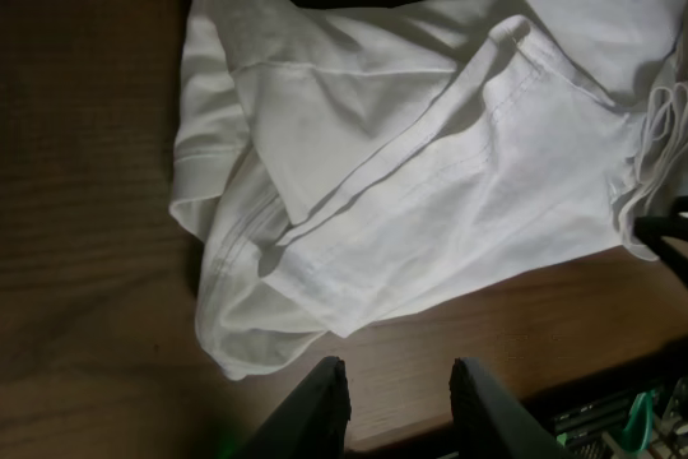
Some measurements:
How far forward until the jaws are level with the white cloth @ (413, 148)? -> 10.2 cm
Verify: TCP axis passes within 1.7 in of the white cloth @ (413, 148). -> yes
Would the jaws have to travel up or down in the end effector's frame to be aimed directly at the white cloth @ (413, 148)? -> up
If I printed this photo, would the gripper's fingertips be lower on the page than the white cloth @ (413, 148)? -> yes
